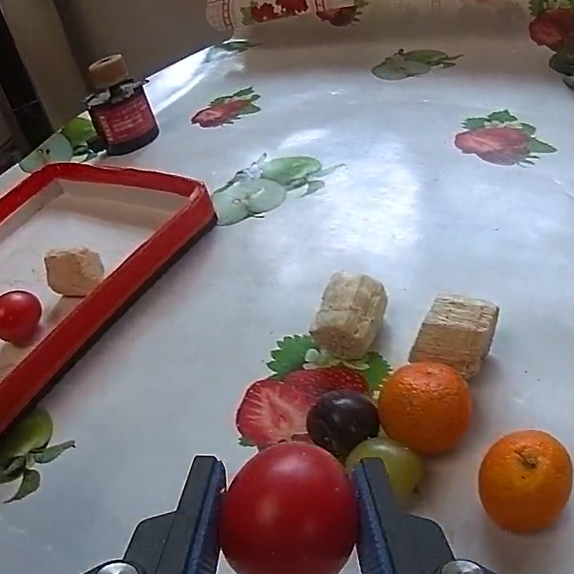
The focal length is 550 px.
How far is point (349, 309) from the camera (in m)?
0.240
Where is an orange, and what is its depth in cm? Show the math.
Position in the image: (424, 400)
Opposite edges: (378, 408), (470, 408)
Size in the image = 470 - 378 = 92 px
Physical size ≈ 3.4 cm
Depth = focal length * physical size / size in the image = 550 * 3.4 / 92 = 20.3 cm
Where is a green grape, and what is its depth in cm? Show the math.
Position in the image: (404, 467)
Opposite edges: (357, 445), (417, 485)
Size in the image = sqrt((417 - 357)^2 + (485 - 445)^2) = 72 px
Physical size ≈ 2.6 cm
Depth = focal length * physical size / size in the image = 550 * 2.6 / 72 = 19.9 cm
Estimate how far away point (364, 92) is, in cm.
46.7
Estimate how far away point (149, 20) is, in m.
1.714
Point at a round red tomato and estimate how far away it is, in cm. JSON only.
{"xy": [287, 511], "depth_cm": 10.2}
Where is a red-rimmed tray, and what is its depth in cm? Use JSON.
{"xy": [139, 219], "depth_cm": 38.1}
